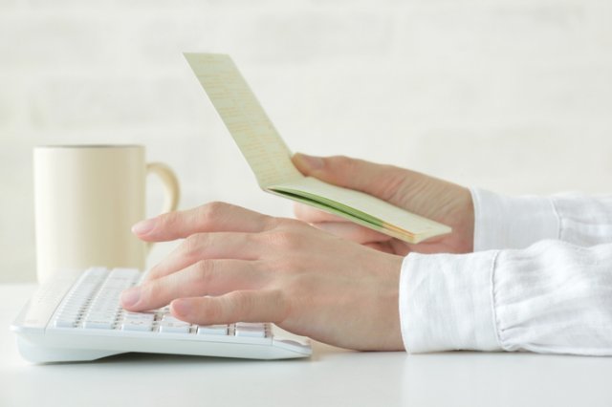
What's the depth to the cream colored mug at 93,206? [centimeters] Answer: about 111 cm
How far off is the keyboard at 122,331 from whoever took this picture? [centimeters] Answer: about 81 cm
